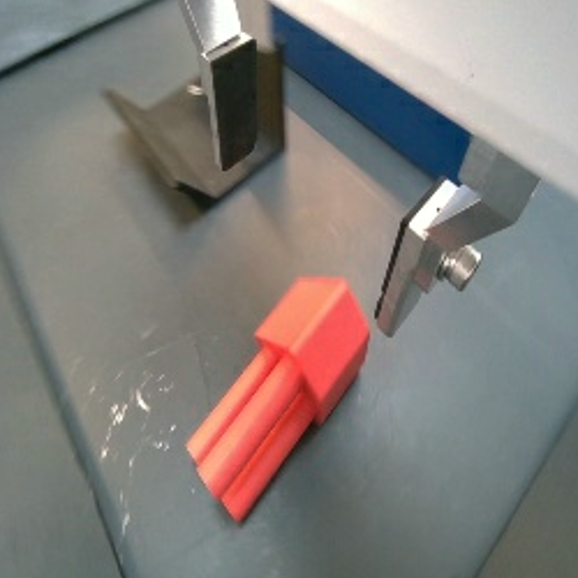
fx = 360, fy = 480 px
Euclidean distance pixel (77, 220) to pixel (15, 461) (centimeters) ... 15.9
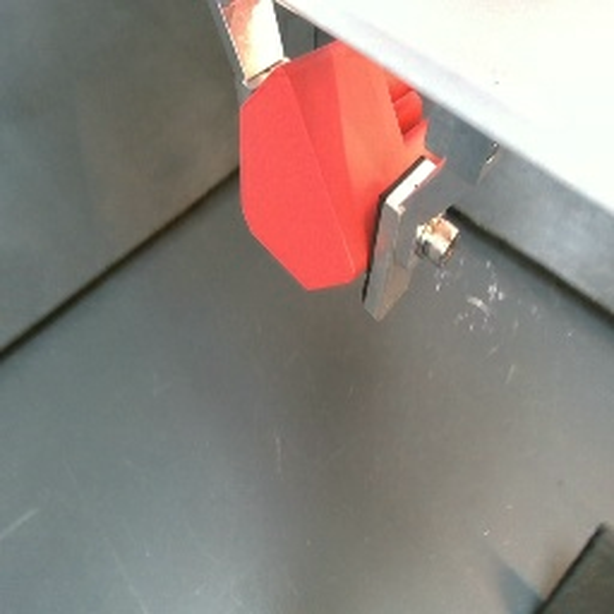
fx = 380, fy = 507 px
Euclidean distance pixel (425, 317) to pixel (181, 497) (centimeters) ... 15.4
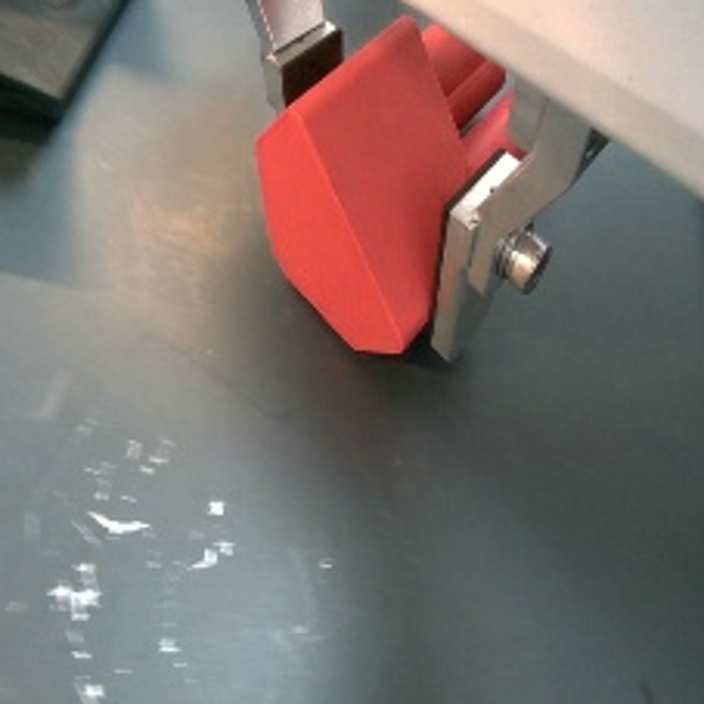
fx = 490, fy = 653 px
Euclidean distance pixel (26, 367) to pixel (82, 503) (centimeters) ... 4.1
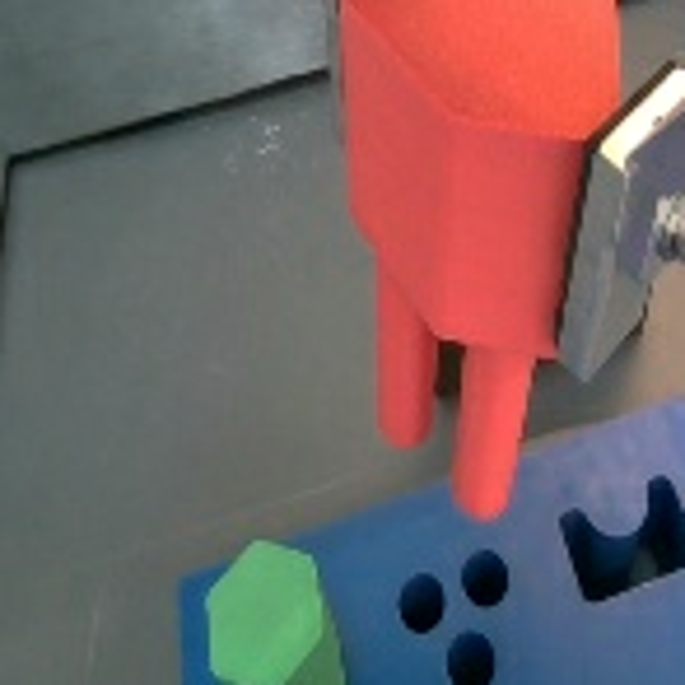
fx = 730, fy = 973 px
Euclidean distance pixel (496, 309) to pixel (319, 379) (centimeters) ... 28.4
